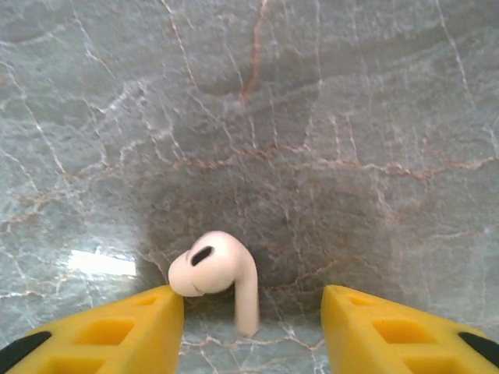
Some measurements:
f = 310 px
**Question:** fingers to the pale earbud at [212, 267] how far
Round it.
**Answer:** 2 centimetres.

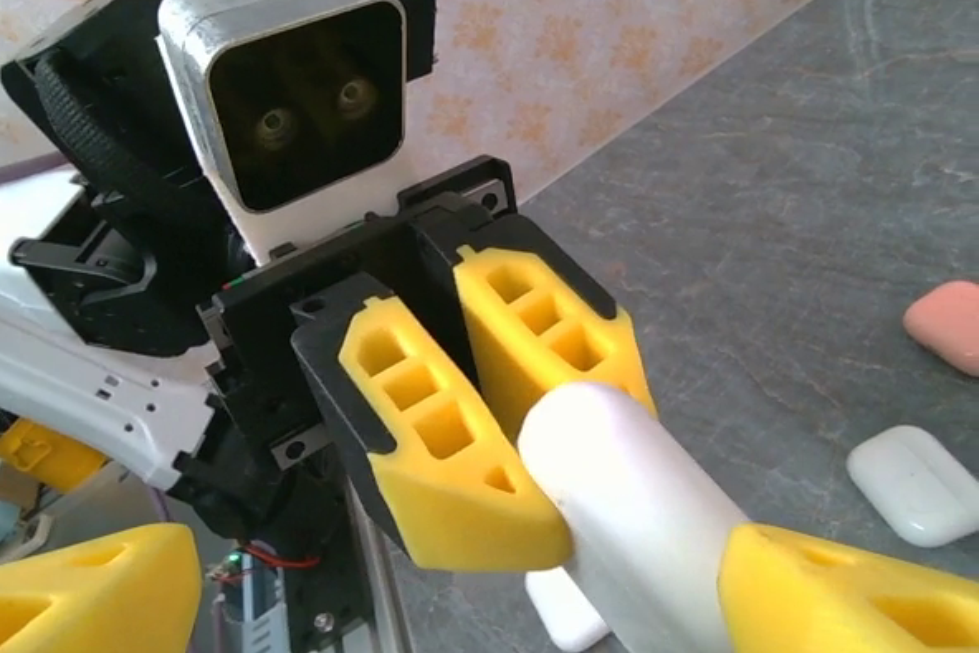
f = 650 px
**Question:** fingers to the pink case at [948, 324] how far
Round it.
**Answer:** 38 centimetres.

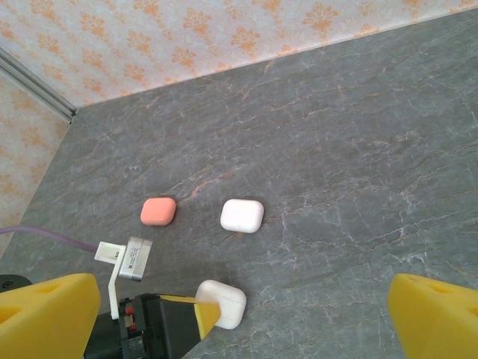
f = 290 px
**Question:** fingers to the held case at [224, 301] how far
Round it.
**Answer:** 25 centimetres.

